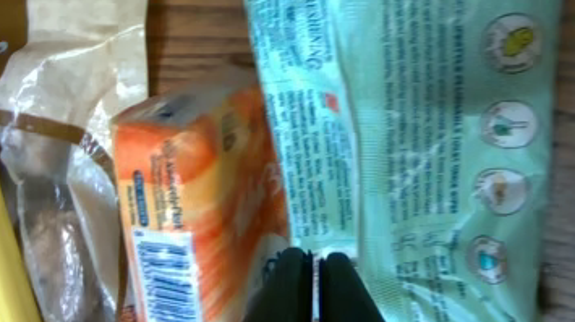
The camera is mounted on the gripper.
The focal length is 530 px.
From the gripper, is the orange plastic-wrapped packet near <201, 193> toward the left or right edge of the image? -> Left.
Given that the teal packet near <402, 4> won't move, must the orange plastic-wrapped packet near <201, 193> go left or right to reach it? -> Right.
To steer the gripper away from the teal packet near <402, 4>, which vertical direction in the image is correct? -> Down.
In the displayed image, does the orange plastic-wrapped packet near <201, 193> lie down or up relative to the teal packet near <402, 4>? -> Down.
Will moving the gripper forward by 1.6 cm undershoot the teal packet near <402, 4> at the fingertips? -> Yes.
